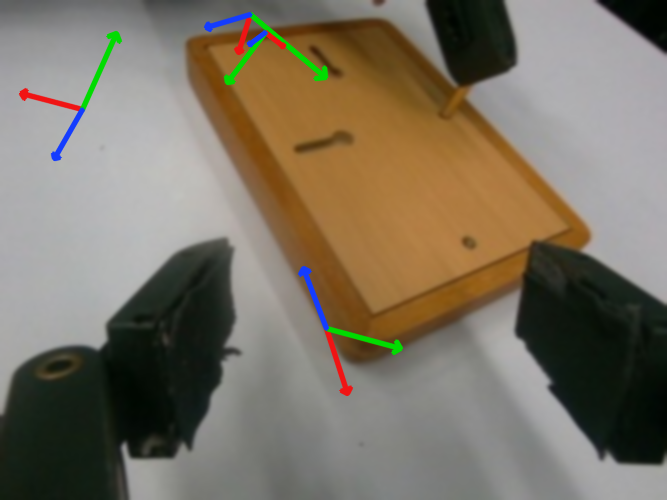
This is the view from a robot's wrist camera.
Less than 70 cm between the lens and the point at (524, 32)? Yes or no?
yes

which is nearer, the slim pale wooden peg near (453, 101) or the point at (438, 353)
point at (438, 353)

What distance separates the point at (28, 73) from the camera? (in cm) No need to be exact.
21

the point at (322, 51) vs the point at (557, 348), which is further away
point at (322, 51)

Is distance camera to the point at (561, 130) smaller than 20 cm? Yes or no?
no

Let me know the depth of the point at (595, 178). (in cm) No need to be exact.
25

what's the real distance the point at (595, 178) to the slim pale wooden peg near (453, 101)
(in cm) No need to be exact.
10

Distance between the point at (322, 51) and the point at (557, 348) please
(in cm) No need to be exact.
19

